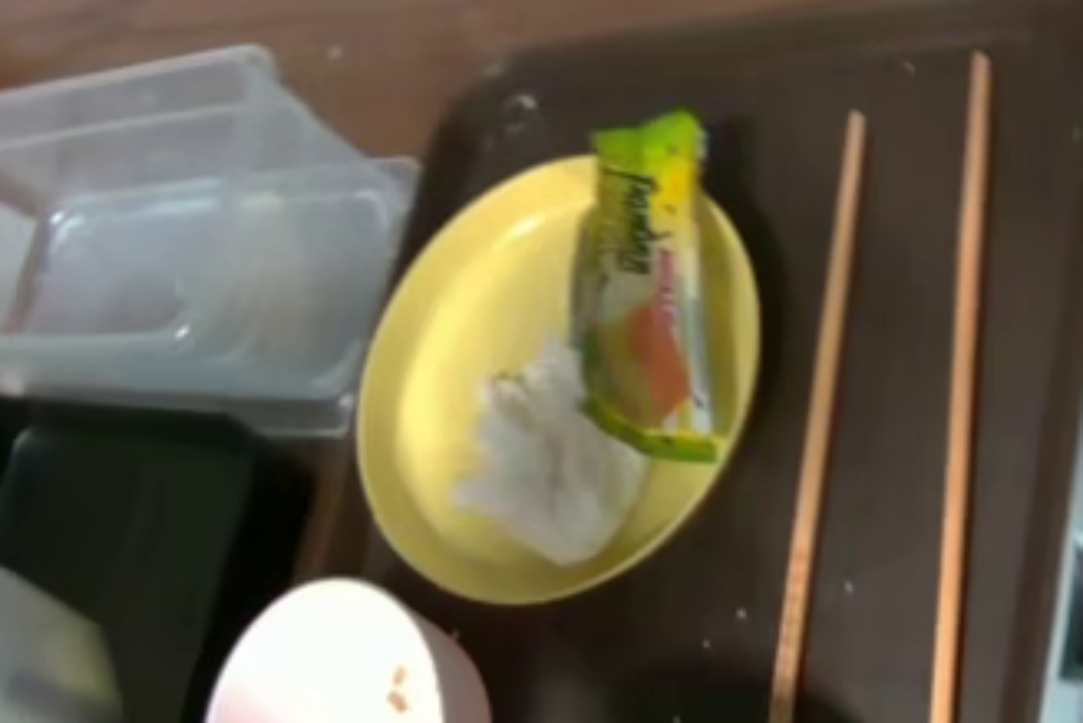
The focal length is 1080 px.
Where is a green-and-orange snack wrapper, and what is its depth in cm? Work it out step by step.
Pixel: (652, 278)
Edges: (574, 290), (705, 285)
Apparent size = sqrt((705 - 574)**2 + (290 - 285)**2) = 131 px
Physical size ~ 5.0 cm
Depth = focal length * physical size / apparent size = 1080 * 5.0 / 131 = 41.2 cm
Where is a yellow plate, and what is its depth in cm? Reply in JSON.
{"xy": [460, 331], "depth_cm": 46.0}
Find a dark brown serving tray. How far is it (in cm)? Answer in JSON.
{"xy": [1045, 216], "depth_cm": 35.1}
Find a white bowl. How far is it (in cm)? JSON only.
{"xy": [255, 708], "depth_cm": 42.9}
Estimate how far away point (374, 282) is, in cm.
49.8
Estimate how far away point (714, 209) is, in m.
0.40
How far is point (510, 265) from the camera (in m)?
0.45
